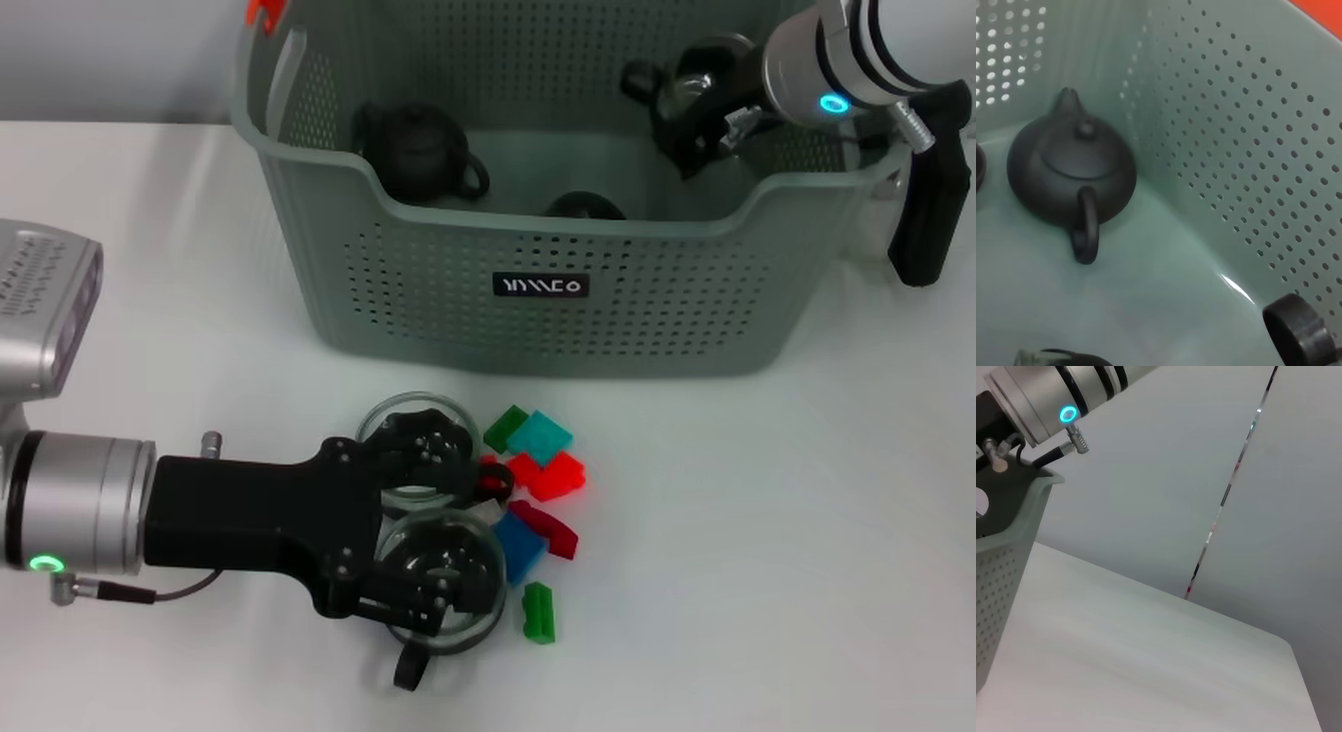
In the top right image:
> Depth-wise, the dark teapot near <1071, 174> or the surface at <1164, 209>: which comes first?
The dark teapot near <1071, 174>.
> Now find how far the dark teapot near <1071, 174> is from the surface at <1082, 298>.
0.074 meters.
> What is the depth value of the surface at <1082, 298>?
0.315 meters.
> Looking at this photo, what's the depth of the surface at <1083, 149>?
0.324 meters.
